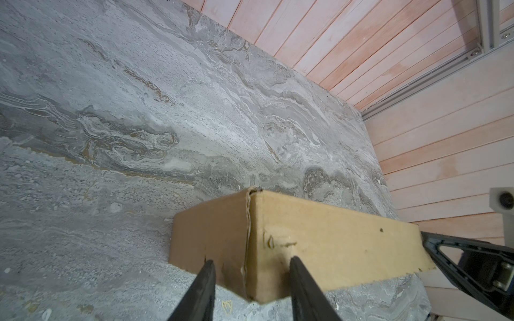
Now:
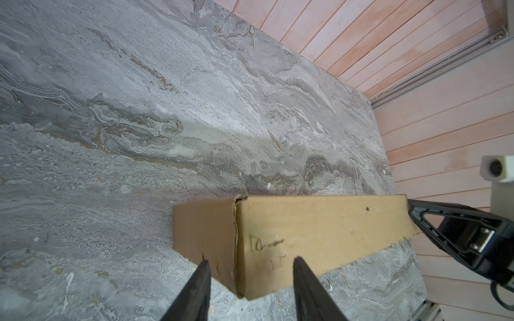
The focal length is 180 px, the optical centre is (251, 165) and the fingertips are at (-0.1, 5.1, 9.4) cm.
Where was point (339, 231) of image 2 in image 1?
[352, 247]
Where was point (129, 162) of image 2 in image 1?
[121, 178]
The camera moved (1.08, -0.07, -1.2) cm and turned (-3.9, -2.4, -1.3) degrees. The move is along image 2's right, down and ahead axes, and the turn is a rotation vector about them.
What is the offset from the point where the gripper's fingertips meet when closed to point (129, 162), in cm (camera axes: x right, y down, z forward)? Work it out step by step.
Same point in image 1: (121, 178)
Lens distortion: small
With the camera's turn undone = (121, 178) rotated by (3.9, 2.4, 1.3) degrees = (132, 163)
Shift in x = 132 - 129 = 3 px, too small to triangulate
Depth ≈ 21.9 cm
Right of the camera = (x - centre x) · depth / focal length = (129 - 251) · 21.9 / 180 = -14.8 cm
Down from the camera = (y - centre y) · depth / focal length = (162 - 165) · 21.9 / 180 = -0.4 cm
From the fingertips = (right, down, depth) - fingertips = (-14.8, -0.4, 21.9) - (-0.1, 5.1, 9.4) = (-14.7, -5.5, 12.5) cm
Between the fingers? no
